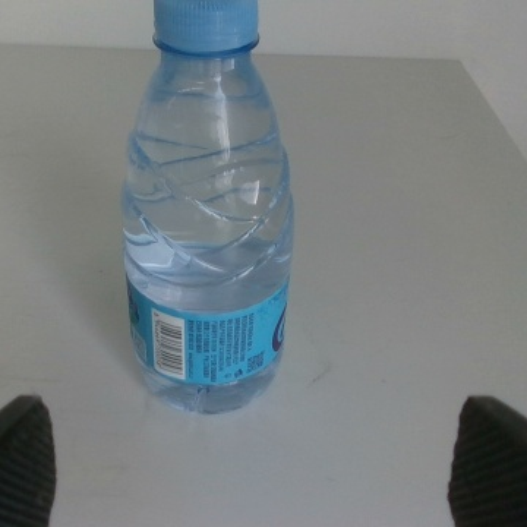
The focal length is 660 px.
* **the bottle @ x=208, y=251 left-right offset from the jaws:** Left 1.2cm
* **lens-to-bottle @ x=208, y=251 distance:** 22.8cm
